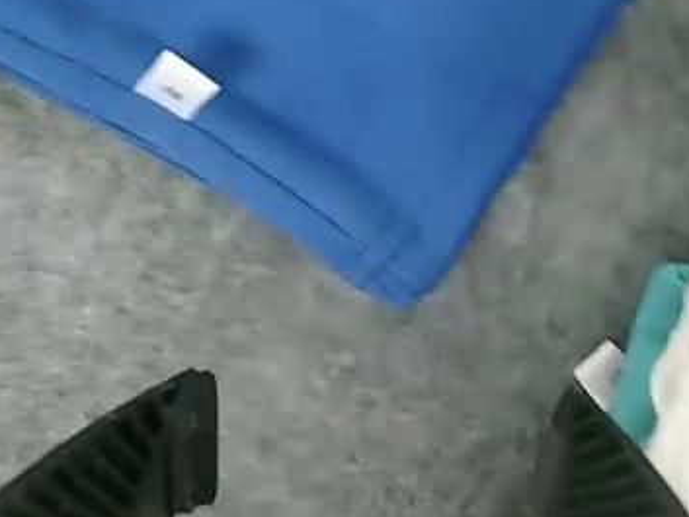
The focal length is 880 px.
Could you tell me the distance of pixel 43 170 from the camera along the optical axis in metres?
0.221

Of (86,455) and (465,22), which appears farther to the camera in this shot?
(465,22)

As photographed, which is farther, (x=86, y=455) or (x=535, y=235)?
(x=535, y=235)

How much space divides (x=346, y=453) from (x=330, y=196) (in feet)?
0.265

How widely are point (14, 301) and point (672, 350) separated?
0.166m

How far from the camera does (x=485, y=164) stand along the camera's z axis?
8.98 inches

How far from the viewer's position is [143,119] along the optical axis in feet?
0.697

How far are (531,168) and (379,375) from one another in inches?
2.77

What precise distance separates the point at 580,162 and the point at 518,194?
0.018 meters

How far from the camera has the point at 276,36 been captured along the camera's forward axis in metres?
0.214

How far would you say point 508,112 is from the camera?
8.89 inches

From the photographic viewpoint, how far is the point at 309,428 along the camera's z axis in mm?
253

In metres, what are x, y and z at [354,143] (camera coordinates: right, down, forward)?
(0.002, -0.029, 0.222)

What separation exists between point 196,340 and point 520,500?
0.357 ft

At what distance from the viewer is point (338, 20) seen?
0.708 ft

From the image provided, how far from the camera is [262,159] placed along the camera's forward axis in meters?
0.217

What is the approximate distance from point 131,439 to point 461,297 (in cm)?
14.5

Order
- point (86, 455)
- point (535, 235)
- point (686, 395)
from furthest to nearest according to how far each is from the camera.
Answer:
point (535, 235) → point (686, 395) → point (86, 455)

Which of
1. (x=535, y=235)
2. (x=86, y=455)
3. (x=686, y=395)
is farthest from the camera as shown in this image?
(x=535, y=235)

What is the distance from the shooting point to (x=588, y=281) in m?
0.247

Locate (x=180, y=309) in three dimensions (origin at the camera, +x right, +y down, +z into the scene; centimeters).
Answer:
(-4.5, 1.4, 23.7)

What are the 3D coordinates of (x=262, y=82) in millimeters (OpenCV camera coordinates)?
(-20, -43, 215)

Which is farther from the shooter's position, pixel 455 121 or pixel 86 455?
pixel 455 121
